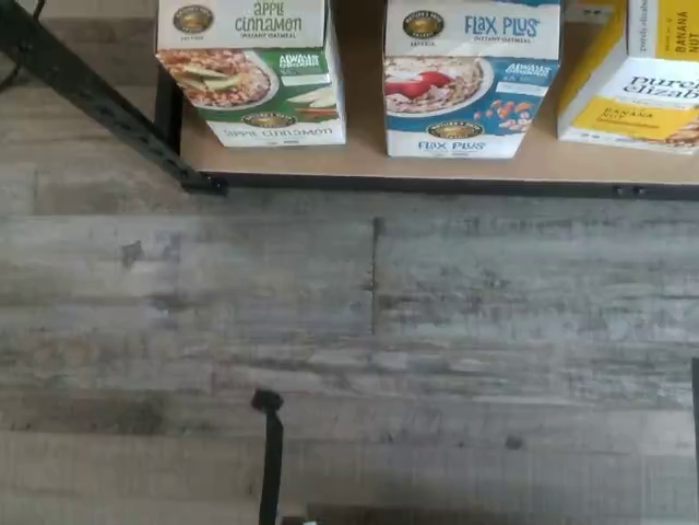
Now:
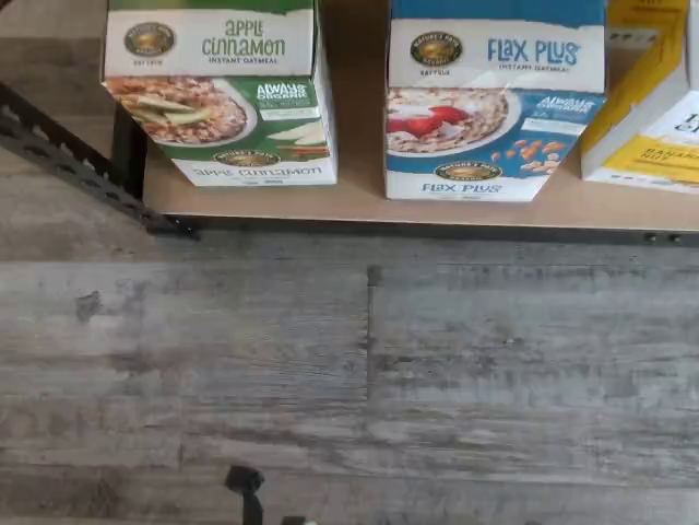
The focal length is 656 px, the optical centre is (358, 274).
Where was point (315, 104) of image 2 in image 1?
[326, 71]
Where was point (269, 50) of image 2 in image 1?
[289, 27]
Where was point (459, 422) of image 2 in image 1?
[451, 353]
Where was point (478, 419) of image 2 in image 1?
[468, 350]
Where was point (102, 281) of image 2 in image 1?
[143, 232]
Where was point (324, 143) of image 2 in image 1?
[334, 106]
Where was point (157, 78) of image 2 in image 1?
[200, 50]
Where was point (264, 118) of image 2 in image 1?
[285, 84]
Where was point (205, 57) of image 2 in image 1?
[238, 33]
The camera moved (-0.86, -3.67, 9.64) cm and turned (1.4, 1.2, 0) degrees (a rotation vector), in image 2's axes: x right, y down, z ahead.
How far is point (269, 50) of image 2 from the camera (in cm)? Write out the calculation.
Same point in image 1: (289, 27)
Lens distortion: small
Without the rotation = (289, 27) rotated by (-1.4, -1.2, 0) degrees = (276, 45)
Shift in x = 276 - 269 = 7 px, too small to triangulate
Depth by eye ~ 38.4 cm
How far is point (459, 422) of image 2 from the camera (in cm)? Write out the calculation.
Same point in image 1: (451, 353)
Lens distortion: small
Without the rotation = (451, 353) rotated by (-1.4, -1.2, 0) degrees = (437, 369)
Shift in y = 369 - 422 = -53 px
Pixels from centre = 369 - 274 = 95 px
Depth = (focal length * move down - pixels from centre * move ahead) / shift = (656 * (-3.67) - 95 * 9.64) / (-53) = (-2407.52 - 915.8) / (-53) = -3323.32 / (-53) = 62.7 cm
